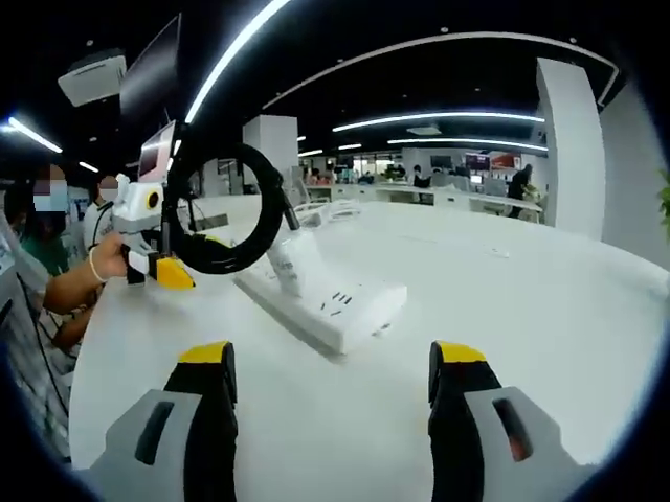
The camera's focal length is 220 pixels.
How far does the surface at (508, 324) lie from the point of view of this shot?
[A] 15 cm
[B] 29 cm
Answer:
A
Camera-to-surface at (430, 254) range?
[A] 74 cm
[B] 34 cm
[C] 159 cm
[D] 341 cm
Answer:
B
Depth of the surface at (265, 129) minus depth of the surface at (197, 322)?
[A] 866 cm
[B] 1766 cm
[C] 425 cm
[D] 209 cm
Answer:
C
How long would a straight line from the surface at (508, 324) to the surface at (197, 322) be?
[A] 30 cm
[B] 6 cm
[C] 10 cm
[D] 18 cm
Answer:
A
The surface at (396, 112) — depth?
[A] 408 cm
[B] 205 cm
[C] 814 cm
Answer:
A
camera to the surface at (152, 223) distance pls
[A] 48 cm
[B] 97 cm
[C] 197 cm
[D] 23 cm
Answer:
D
